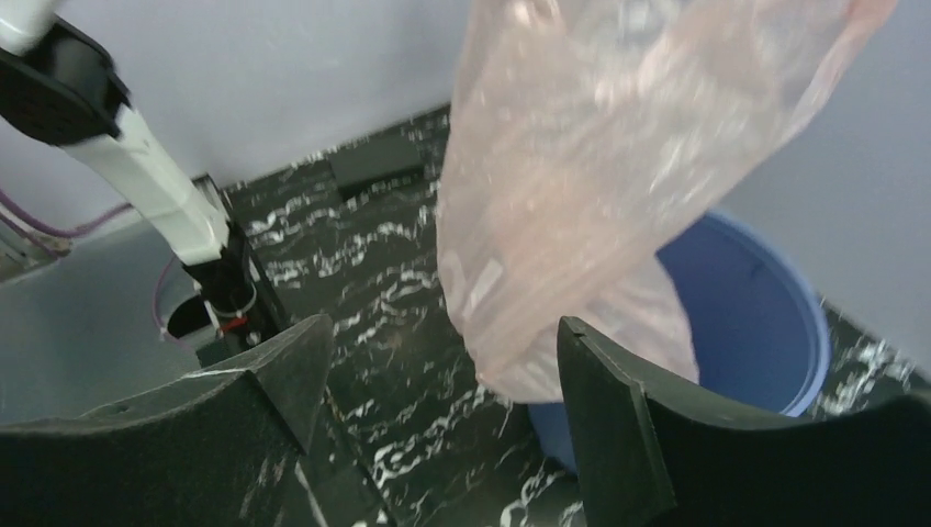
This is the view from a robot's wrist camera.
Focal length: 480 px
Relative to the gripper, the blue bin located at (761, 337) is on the right.
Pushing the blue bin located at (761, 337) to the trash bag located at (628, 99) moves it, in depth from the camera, closer
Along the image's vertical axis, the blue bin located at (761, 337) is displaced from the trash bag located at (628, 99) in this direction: down.
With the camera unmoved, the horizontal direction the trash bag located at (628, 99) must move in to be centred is left.
